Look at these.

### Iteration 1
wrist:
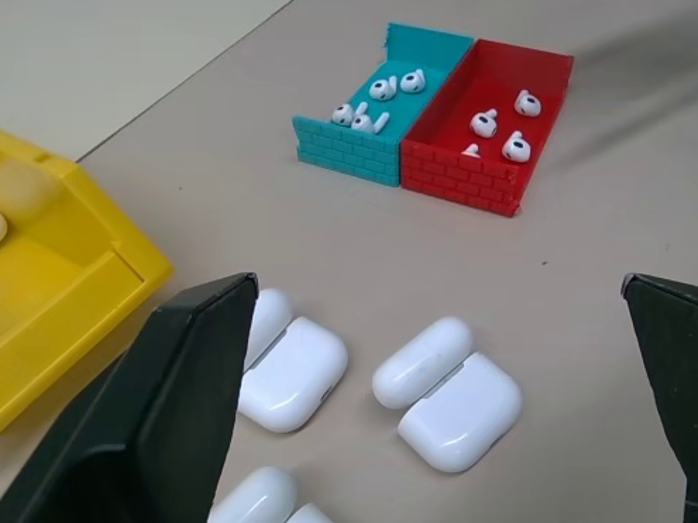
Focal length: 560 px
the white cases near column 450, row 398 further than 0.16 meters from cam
yep
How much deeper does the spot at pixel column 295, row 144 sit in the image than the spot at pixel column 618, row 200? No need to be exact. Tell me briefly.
Approximately 0.05 meters.

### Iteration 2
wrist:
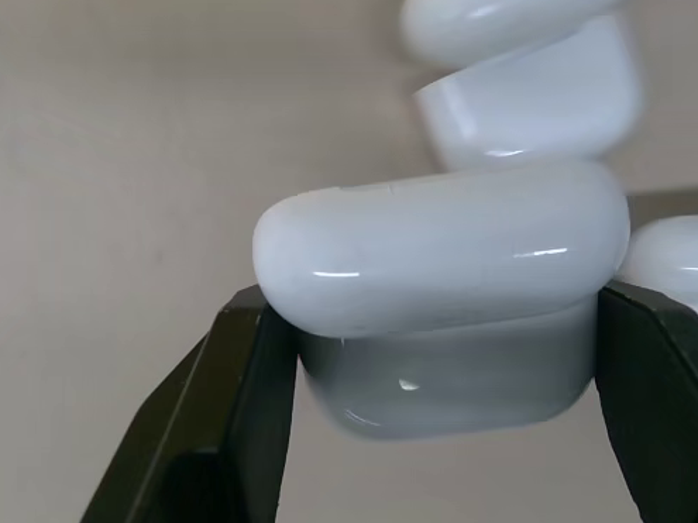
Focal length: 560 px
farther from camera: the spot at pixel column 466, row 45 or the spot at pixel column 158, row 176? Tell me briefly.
The spot at pixel column 158, row 176 lies farther out.

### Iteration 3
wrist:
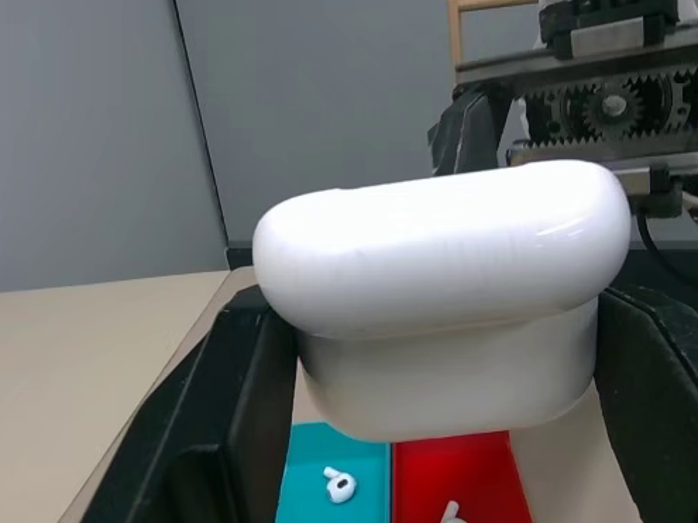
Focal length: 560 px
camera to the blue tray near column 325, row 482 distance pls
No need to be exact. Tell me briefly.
0.32 meters.
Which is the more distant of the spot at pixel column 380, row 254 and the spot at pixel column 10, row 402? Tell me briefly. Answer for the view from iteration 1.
The spot at pixel column 380, row 254 is further away.

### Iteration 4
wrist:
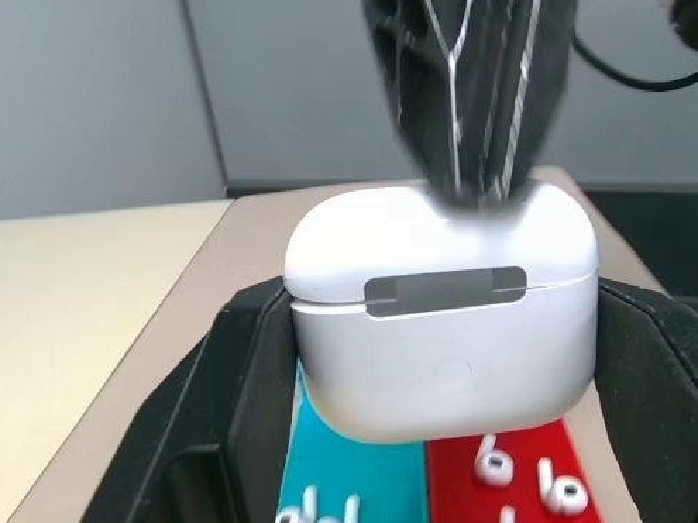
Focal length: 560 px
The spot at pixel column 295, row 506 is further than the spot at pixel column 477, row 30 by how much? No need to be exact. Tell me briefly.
By about 0.16 meters.
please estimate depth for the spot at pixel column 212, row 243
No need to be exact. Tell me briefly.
About 0.56 meters.
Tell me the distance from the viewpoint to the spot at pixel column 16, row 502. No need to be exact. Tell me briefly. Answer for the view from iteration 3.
Looks like 0.35 meters.
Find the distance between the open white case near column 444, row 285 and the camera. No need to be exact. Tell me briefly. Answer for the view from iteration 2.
Approximately 0.07 meters.
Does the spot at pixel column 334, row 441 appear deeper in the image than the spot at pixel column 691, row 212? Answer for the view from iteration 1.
nope
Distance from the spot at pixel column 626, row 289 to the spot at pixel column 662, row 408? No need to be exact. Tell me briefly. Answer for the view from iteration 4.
Looks like 0.02 meters.
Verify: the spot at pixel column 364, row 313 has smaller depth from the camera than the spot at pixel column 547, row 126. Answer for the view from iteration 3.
yep
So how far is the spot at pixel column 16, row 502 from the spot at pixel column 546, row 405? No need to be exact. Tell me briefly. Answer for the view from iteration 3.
Around 0.38 meters.
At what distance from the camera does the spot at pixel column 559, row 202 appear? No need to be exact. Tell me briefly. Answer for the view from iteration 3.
Depth: 0.07 meters.
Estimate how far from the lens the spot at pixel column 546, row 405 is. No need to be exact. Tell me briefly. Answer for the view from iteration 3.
The camera is 0.09 meters from the spot at pixel column 546, row 405.
